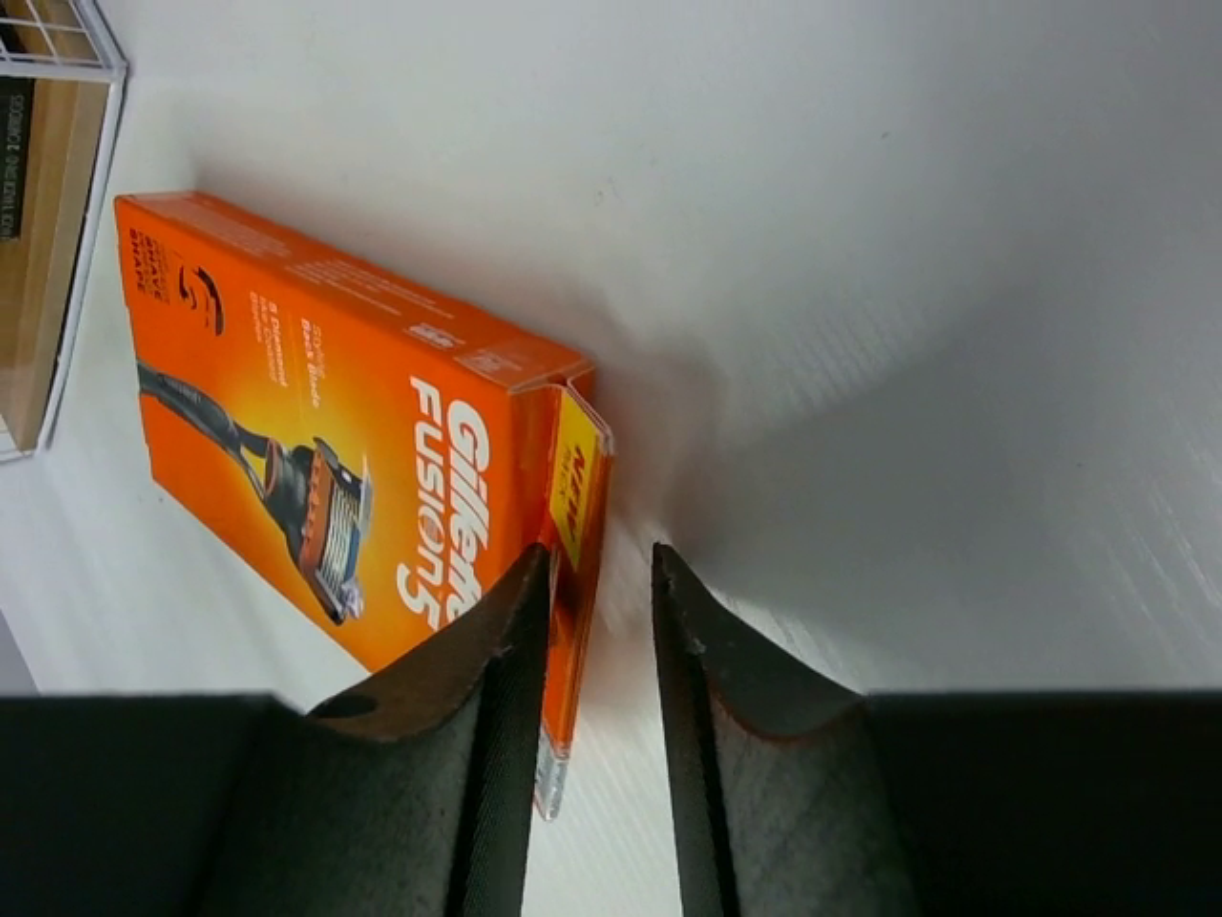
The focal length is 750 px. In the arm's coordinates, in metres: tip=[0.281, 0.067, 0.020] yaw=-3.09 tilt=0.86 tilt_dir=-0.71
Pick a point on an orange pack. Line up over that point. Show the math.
Orange pack: pixel (375, 438)
Spot straight below the gripper: (597, 564)
Gap right in the image ≈ -0.054 m
Gap up in the image ≈ 0.019 m
Image right, in the arm's axes = (cos(yaw), sin(yaw)) = (cos(-3.09), sin(-3.09)) = (-0.999, -0.052)
Image up, in the arm's axes = (-sin(yaw), cos(yaw)) = (0.052, -0.999)
Move = gap right × image right + gap up × image up = -0.054 × (-0.999, -0.052) + 0.019 × (0.052, -0.999) = (0.055, -0.016) m
New position = tip + move = (0.281, 0.067) + (0.055, -0.016) = (0.336, 0.051) m
Distance to move = √(0.055² + (-0.016)²) = 0.057 m
Already lined up (within 0.02 m)? 0.057 ≥ 0.02, so no
